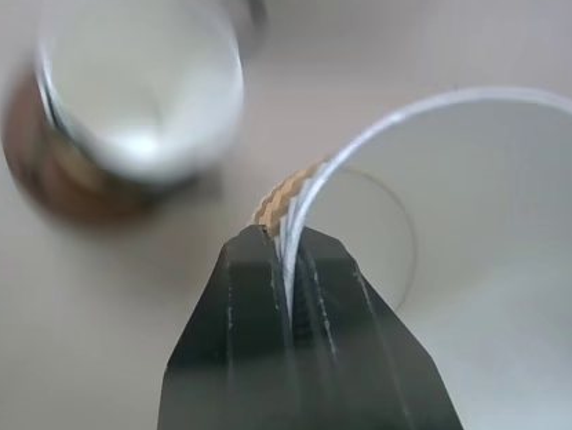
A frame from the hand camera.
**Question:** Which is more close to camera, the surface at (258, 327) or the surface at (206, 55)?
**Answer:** The surface at (258, 327)

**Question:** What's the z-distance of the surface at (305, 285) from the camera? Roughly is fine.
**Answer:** Approx. 0.07 m

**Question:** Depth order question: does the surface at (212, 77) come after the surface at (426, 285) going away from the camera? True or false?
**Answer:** True

